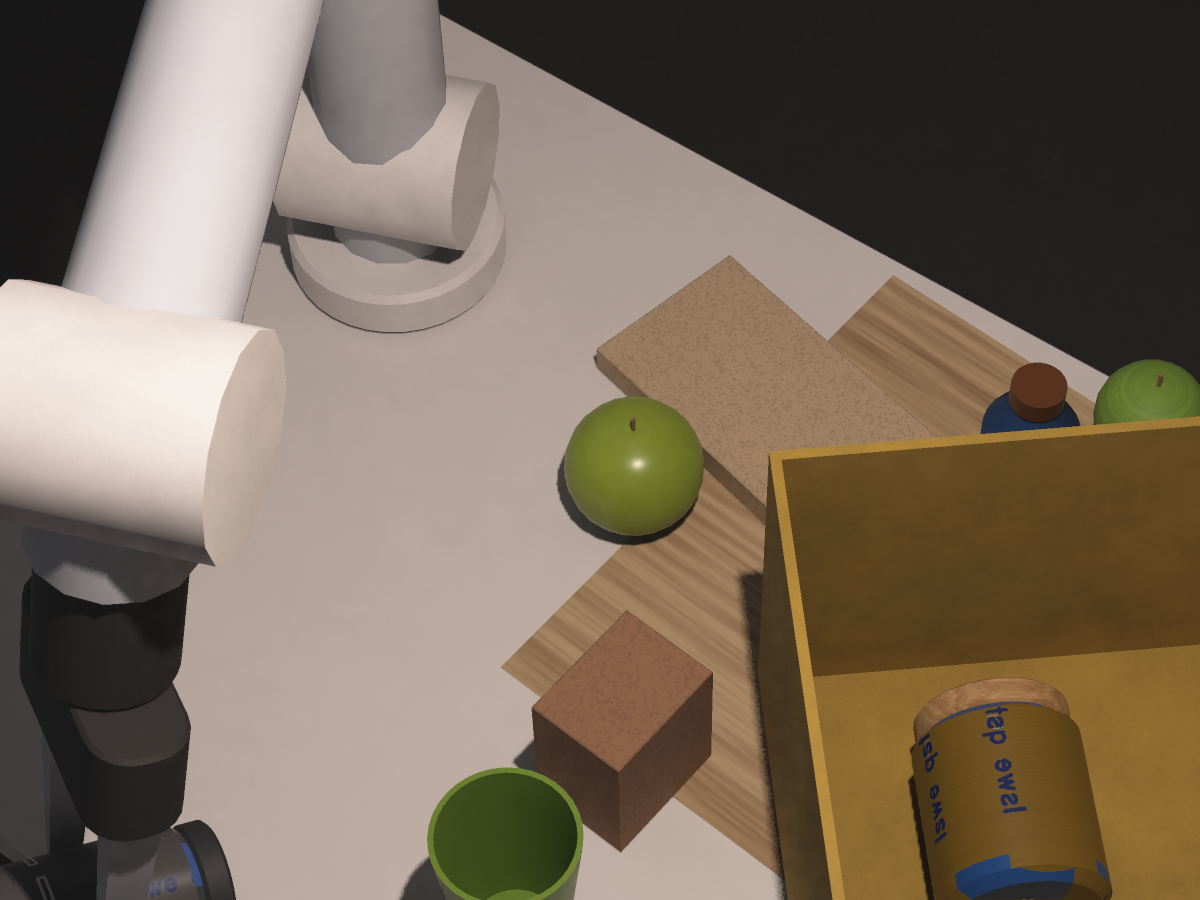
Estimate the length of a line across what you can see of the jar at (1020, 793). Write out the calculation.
Physical span ≈ 8.7 cm
Edge pixels: (920, 810), (1090, 782)
Span in the image = sqrt((1090 - 920)^2 + (810 - 782)^2) = 172 px
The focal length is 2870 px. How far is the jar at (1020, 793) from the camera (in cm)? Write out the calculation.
Distance from the camera = focal length * physical span / span in the image = 2870 * 8.7 / 172 = 145.2 cm
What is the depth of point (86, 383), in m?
1.14
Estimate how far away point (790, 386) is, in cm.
167.2
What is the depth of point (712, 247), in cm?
175.8
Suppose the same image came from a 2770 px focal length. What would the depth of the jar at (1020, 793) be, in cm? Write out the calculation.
Distance from the camera = focal length * physical span / span in the image = 2770 * 8.7 / 172 = 140.1 cm
